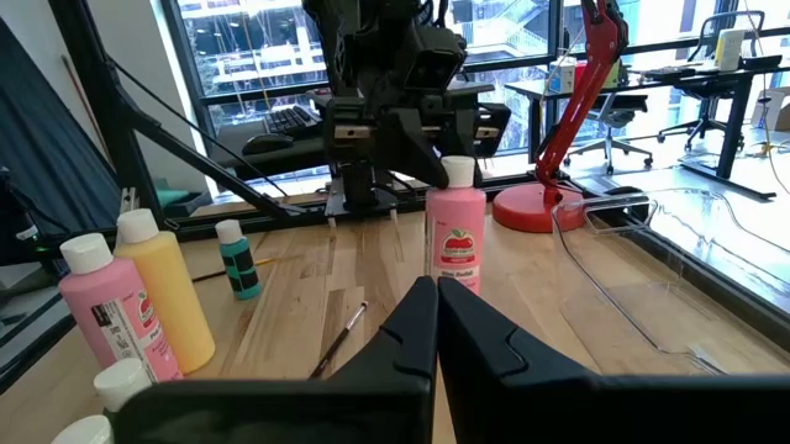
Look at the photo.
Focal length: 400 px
Operator: The arm nudges the white cap at pixel column 87, row 250 directly toward the pink paint bottle at pixel column 457, row 204. In which image direction does the white cap at pixel column 87, row 250 move, right or left?
Options: left | right
Robot: right
Operator: In a top-bottom mirrored copy of this photo, which side shows the white cap at pixel column 87, row 250, right or left?
Options: left | right
Robot: left
Operator: Suppose the yellow bottle at pixel column 149, row 247 stays put and the pink paint bottle at pixel column 457, row 204 is blown toward it. Would the pink paint bottle at pixel column 457, row 204 drift to the right in the photo?
Options: no | yes
Robot: no
Operator: In photo terms, if a rope tied to the yellow bottle at pixel column 149, row 247 is pulled rightwards, does the yellow bottle at pixel column 149, row 247 move toward the centre or away from the centre?
Options: away from the centre | toward the centre
Robot: toward the centre
